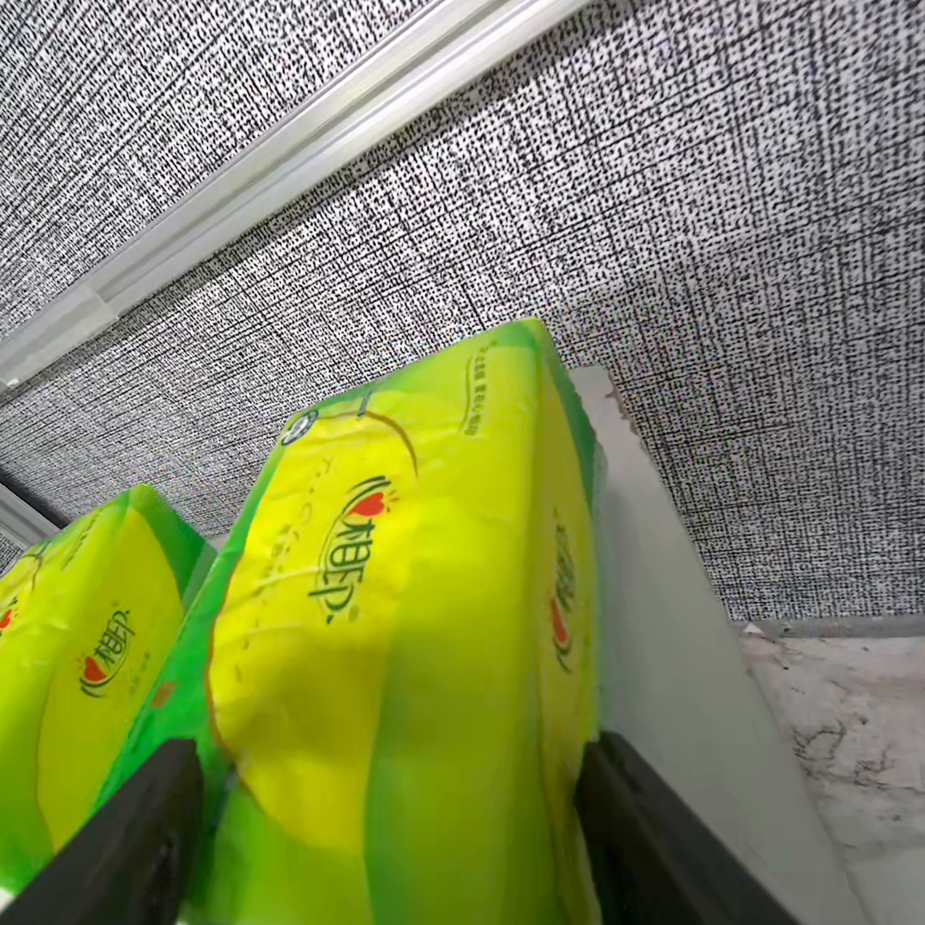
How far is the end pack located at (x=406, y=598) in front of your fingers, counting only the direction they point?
0.015 m.
